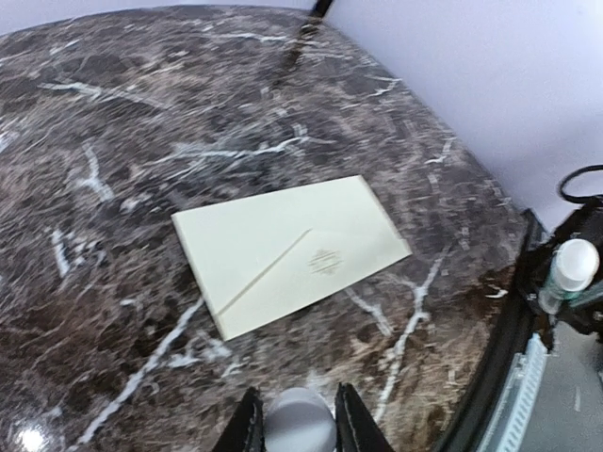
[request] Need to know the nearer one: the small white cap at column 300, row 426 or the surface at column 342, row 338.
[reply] the small white cap at column 300, row 426
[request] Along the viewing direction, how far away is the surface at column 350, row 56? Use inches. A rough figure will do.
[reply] about 23 in
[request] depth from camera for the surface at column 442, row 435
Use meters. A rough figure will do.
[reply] about 0.24 m
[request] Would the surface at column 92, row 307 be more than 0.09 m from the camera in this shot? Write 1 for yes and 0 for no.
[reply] 1
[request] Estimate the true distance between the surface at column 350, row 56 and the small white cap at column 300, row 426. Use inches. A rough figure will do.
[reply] about 26 in
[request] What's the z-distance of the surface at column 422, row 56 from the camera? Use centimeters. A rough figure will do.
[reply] about 64 cm
